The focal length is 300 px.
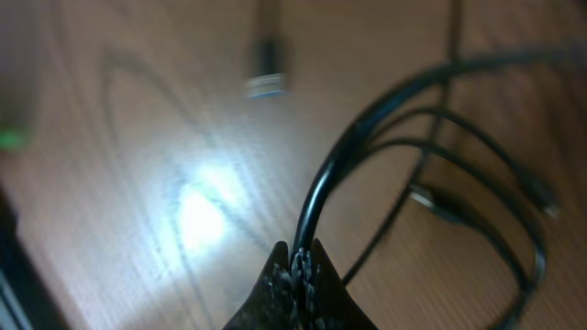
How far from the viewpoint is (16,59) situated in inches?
9.87

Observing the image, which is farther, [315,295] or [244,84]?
[244,84]

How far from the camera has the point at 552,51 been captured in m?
0.18

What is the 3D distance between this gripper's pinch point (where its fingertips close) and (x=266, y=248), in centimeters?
12.9

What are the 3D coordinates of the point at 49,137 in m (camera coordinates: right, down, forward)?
(-0.205, -0.023, 0.250)

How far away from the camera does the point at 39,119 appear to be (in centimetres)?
25.0

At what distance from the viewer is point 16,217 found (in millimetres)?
262

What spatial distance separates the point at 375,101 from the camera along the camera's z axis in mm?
200

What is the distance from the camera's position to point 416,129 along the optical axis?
19.6cm

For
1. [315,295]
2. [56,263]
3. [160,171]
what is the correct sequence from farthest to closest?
1. [56,263]
2. [160,171]
3. [315,295]

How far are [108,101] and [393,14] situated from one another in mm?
223

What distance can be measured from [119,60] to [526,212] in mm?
309

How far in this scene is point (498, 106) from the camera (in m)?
0.19

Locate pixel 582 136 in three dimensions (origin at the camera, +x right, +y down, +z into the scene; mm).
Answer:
(177, -17, 179)

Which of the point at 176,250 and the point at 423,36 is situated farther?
the point at 176,250

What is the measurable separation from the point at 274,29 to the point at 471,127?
0.484 ft

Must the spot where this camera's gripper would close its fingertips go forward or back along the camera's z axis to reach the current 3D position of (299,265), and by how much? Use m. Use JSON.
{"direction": "back", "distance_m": 0.019}

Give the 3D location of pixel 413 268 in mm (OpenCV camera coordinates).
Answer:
(83, 71, 201)

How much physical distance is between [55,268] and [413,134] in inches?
12.31

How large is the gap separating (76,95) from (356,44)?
8.87 inches

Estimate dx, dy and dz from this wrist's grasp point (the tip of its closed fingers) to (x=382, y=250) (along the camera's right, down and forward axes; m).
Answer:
(0.063, 0.025, 0.110)

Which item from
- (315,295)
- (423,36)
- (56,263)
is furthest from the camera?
(56,263)

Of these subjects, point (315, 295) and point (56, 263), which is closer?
point (315, 295)

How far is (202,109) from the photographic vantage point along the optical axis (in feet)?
0.73

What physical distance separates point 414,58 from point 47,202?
31.4cm

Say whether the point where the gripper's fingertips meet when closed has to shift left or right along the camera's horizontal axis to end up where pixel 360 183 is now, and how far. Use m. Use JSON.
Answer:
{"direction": "right", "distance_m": 0.048}

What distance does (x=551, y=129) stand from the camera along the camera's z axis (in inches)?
7.16
